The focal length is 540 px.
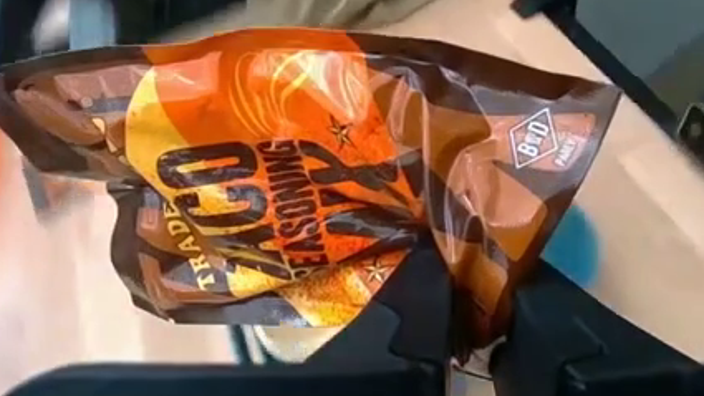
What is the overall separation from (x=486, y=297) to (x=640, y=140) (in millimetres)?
371

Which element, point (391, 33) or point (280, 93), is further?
point (391, 33)

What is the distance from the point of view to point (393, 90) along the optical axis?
0.288 ft

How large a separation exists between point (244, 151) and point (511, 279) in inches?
2.08

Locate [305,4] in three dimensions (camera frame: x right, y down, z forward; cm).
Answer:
(-4.6, -19.7, 54.3)

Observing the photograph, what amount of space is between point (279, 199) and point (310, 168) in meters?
0.010

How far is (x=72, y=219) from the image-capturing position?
512mm

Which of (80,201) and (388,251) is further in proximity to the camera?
(80,201)

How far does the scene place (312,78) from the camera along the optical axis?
9.2 cm

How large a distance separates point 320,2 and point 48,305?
36.0cm

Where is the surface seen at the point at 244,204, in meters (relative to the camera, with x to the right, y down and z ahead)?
(-0.020, 0.001, 0.107)

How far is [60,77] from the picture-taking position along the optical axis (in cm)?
10.3

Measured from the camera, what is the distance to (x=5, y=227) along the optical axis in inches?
20.89

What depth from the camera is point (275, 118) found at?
0.316 feet

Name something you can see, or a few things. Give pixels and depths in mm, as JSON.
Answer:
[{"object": "orange-and-black packet", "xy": [323, 179], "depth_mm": 101}]

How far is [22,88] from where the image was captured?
0.346ft

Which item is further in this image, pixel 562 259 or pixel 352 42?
pixel 562 259

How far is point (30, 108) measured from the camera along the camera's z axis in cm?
10.6
